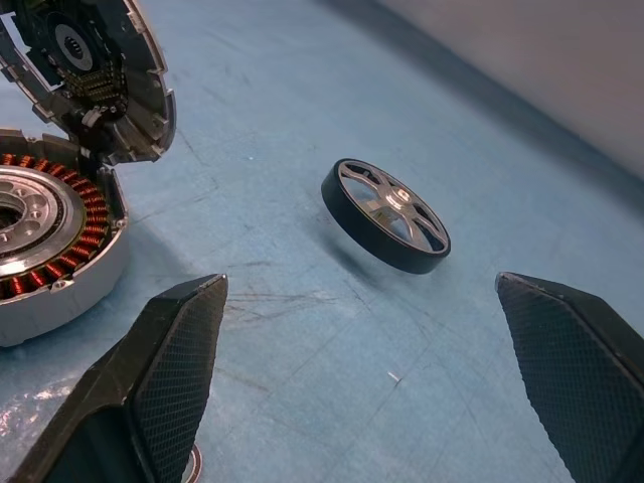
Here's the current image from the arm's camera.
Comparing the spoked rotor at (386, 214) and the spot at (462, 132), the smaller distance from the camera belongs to the spoked rotor at (386, 214).
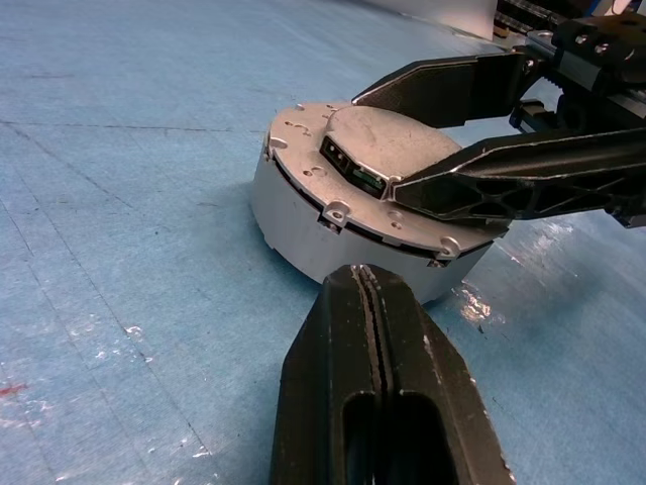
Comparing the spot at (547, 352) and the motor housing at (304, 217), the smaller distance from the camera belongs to the motor housing at (304, 217).
